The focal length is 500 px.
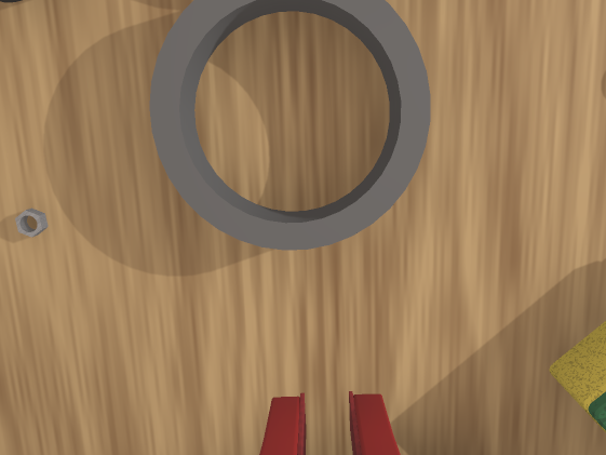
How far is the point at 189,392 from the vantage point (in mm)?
219

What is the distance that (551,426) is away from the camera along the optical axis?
22.1 cm

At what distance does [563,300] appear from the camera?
0.687 feet

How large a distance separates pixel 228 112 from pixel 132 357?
112mm

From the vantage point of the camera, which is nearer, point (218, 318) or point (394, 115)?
point (394, 115)

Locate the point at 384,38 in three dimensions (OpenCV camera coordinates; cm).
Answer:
(2.7, -6.3, 16.6)

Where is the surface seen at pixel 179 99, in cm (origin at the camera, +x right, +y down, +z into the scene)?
(-4.2, -4.3, 17.0)

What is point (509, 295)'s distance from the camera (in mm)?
209

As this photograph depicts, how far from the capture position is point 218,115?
7.66 inches

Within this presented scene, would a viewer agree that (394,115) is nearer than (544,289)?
Yes

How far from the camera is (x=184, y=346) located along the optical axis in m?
0.214

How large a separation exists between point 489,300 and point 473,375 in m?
0.035

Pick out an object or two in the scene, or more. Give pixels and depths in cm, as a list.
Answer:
- nut (24, 225): 20.1 cm

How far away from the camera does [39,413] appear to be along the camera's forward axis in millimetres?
221

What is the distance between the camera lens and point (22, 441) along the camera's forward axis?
22.4cm

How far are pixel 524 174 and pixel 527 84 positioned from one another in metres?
0.035

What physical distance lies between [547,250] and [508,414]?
0.249ft
